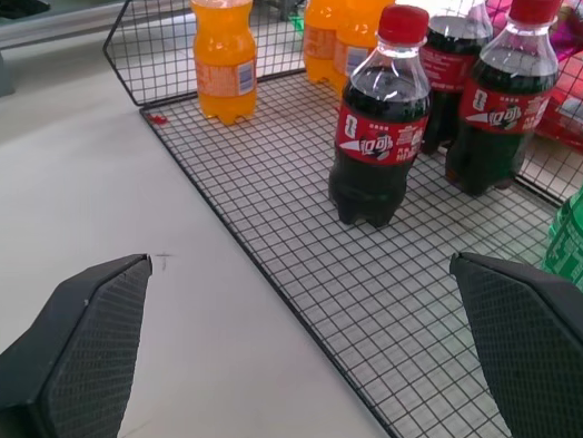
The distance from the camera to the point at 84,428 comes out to 0.063 m.
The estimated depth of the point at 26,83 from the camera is 0.518 m.
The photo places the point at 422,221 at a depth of 0.371 m.
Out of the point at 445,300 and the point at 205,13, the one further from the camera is the point at 205,13.
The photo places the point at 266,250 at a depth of 0.333 m.
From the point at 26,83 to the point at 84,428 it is 0.575 m.
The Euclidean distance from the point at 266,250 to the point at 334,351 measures 0.097 m.
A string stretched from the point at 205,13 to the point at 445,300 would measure 0.319 m.
